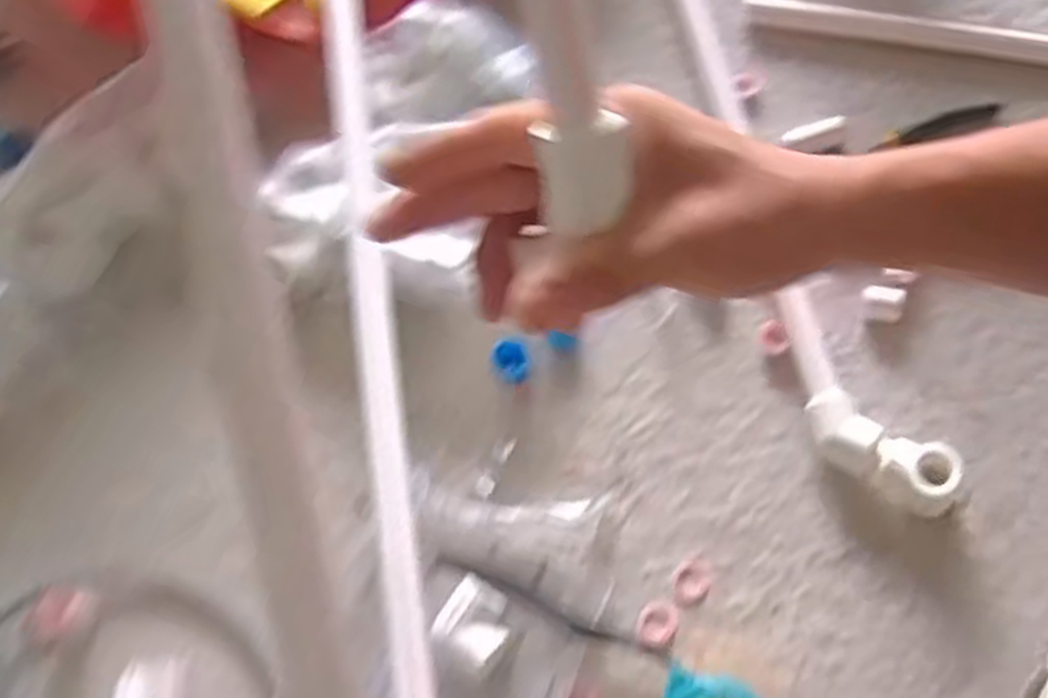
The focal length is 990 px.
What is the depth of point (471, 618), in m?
0.550
